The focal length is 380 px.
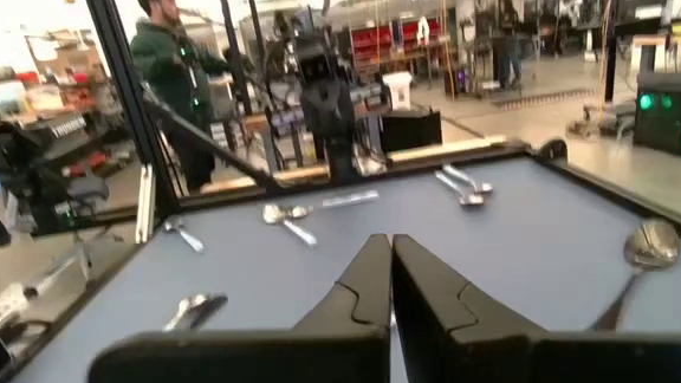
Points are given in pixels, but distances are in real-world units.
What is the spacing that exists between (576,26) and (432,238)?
5.165 m

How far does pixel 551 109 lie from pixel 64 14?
4.934 meters

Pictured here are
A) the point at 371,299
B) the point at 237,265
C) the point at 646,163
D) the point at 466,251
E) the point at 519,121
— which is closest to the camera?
the point at 371,299

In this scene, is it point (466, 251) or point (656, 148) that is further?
point (656, 148)

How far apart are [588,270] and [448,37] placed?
4.449m

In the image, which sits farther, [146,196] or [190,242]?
[146,196]

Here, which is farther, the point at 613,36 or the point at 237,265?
the point at 613,36

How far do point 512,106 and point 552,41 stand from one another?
88.2 centimetres

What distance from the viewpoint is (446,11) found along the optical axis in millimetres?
4236

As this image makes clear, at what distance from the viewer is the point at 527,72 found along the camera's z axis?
15.359 feet

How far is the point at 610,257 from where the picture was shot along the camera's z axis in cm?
40.1

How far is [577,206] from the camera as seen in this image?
52.3 centimetres

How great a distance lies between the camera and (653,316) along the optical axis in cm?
31.6

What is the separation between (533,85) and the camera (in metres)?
4.679

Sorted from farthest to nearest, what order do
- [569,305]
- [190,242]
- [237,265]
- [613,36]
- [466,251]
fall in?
[613,36] → [190,242] → [237,265] → [466,251] → [569,305]

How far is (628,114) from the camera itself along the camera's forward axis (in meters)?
3.253

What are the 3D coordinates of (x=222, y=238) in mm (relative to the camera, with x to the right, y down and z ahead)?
(-189, 75, 628)

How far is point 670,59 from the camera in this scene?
3024mm

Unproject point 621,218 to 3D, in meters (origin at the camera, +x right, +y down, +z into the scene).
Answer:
(0.353, 0.033, 0.472)

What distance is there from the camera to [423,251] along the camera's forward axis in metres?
0.092

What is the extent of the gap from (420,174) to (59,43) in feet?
12.898

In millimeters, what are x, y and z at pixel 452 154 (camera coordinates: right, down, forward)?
(234, -78, 802)

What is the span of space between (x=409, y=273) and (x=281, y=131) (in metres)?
0.531
